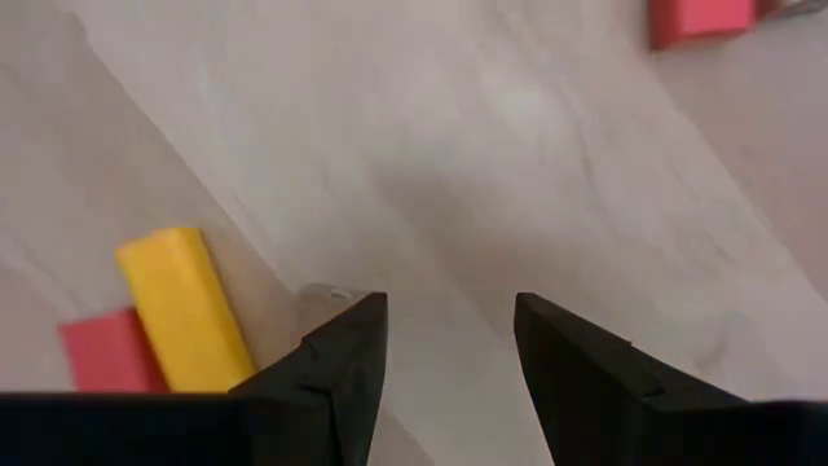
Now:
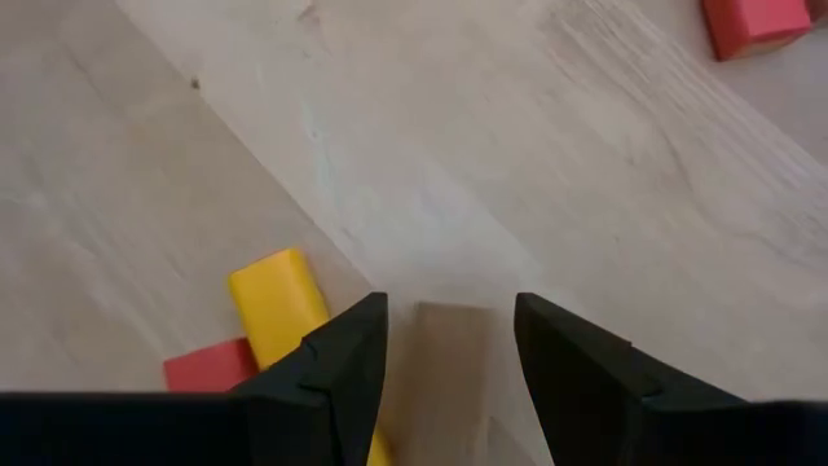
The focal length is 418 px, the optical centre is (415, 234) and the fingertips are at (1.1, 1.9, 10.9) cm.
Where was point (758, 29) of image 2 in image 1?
[694, 26]
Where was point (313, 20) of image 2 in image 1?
out of view
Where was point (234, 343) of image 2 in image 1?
[126, 312]
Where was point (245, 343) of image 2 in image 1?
[134, 313]
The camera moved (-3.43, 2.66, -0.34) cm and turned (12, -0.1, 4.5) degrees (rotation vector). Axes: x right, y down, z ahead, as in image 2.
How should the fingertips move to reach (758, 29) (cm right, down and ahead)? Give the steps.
Match in image 1: (694, 26)
Lens distortion: small
Corrected for the turn = (694, 26) rotated by (-12, 0.1, -4.5) degrees = (660, 107)
Parallax in x = 660 - 758 = -98 px
Pixels from centre = 660 - 415 = 245 px
Depth = (focal length · move right - pixels from centre · move ahead) / parallax = (418 · (-3.43) - 245 · (-0.34)) / (-98) = (-1433.74 - (-83.3)) / (-98) = -1350.44 / (-98) = 13.8 cm
Right of the camera ≈ 11.5 cm
Down from the camera ≈ -6.9 cm
Offset = (right, down, depth) - fingertips = (11.5, -6.9, 13.8) - (1.1, 1.9, 10.9) = (10.4, -8.8, 2.9) cm
Would the fingertips close on that exact spot? no
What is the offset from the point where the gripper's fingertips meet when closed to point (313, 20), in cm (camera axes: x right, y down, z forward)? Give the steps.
Match in image 1: out of view, so can't triangulate
Estimated depth ≈ 15.9 cm
Right of the camera = (x - centre x) · depth / focal length = (313 - 415) · 15.9 / 418 = -3.9 cm
Down from the camera = (y - centre y) · depth / focal length = (20 - 234) · 15.9 / 418 = -8.1 cm
Offset = (right, down, depth) - fingertips = (-3.9, -8.1, 15.9) - (1.1, 1.9, 10.9) = (-5.0, -10.0, 5.0) cm
Would the fingertips close on that exact spot? no
